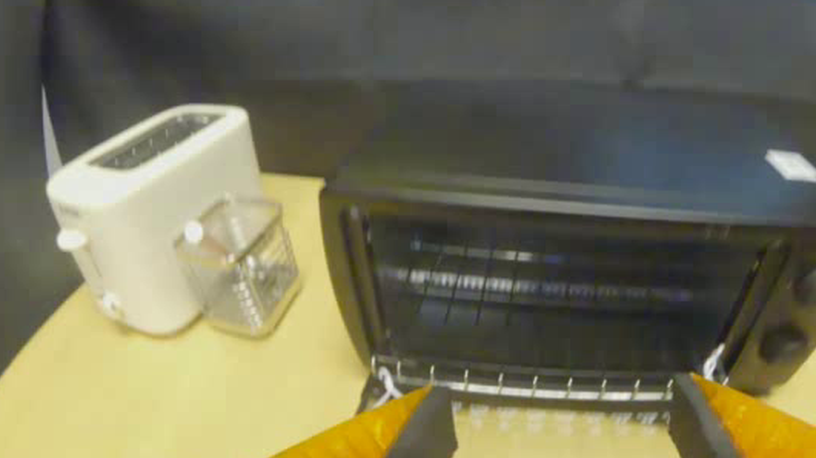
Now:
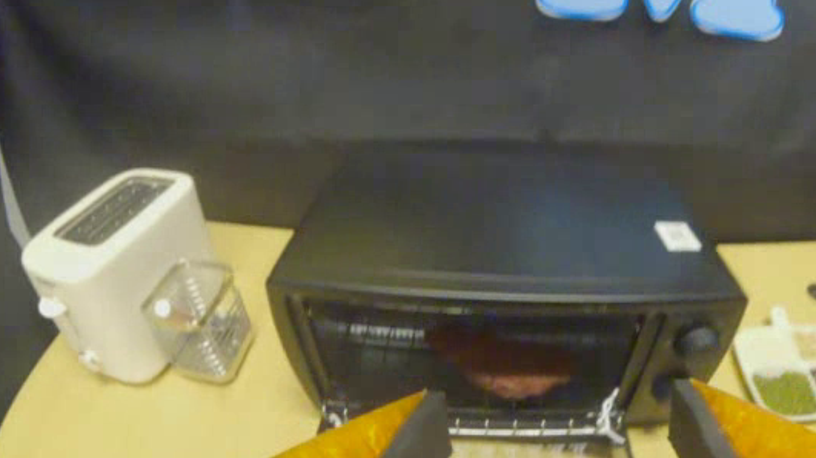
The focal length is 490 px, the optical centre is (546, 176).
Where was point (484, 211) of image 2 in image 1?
[576, 134]
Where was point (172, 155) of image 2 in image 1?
[227, 97]
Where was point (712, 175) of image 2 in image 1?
[806, 129]
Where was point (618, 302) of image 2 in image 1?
[740, 224]
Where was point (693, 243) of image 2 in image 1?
[811, 173]
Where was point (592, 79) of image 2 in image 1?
[680, 23]
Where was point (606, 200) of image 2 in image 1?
[703, 132]
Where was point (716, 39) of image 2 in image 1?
out of view
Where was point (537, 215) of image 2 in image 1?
[635, 140]
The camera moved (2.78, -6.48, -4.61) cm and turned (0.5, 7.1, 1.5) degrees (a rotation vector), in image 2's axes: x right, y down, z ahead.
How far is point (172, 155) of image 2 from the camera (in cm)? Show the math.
Match in image 1: (227, 97)
Lens distortion: too large to triangulate
Depth by eye: about 56.7 cm
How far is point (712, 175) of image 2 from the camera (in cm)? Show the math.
Match in image 1: (806, 129)
Lens distortion: too large to triangulate
Depth by eye: about 68.3 cm
